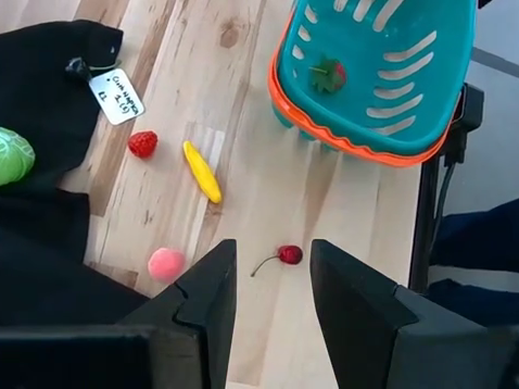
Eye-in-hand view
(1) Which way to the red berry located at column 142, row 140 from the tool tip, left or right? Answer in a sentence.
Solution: To bring the tool in line with the red berry located at column 142, row 140, nudge it left.
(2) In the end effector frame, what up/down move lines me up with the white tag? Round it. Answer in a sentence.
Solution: Seen from the wrist camera, the white tag sits off the gripper axis vertically, at 4 centimetres up.
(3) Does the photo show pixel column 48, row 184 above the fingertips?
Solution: Yes.
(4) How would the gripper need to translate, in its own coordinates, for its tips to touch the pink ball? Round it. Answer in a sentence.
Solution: Seen from the gripper's frame, the fingertips reach the pink ball by moving 8 centimetres left, 10 centimetres down and 17 centimetres forward.
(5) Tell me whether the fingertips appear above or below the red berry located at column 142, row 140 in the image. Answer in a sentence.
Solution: In the image, the fingertips are below the red berry located at column 142, row 140.
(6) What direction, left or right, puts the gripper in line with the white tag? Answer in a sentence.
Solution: The white tag is positioned to the gripper's left.
